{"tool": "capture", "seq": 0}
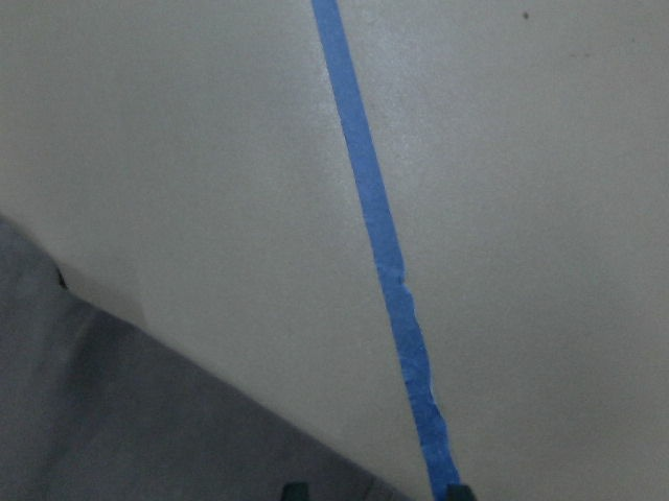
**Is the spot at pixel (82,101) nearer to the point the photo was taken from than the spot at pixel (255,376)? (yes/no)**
No

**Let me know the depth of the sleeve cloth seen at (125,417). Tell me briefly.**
Depth: 173 millimeters.

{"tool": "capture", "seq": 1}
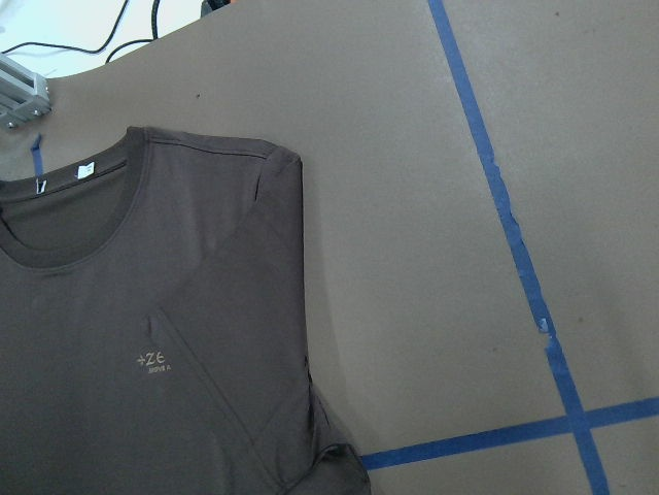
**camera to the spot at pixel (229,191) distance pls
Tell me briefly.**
Somewhere near 395 millimeters.

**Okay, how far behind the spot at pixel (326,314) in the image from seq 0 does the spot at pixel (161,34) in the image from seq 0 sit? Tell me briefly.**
Around 30 millimeters, I think.

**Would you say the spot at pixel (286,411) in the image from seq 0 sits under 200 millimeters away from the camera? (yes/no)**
Yes

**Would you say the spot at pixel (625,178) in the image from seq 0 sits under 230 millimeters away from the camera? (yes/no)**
Yes

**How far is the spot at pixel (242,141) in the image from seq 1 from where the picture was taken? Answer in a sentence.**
It's roughly 402 millimeters from the lens.

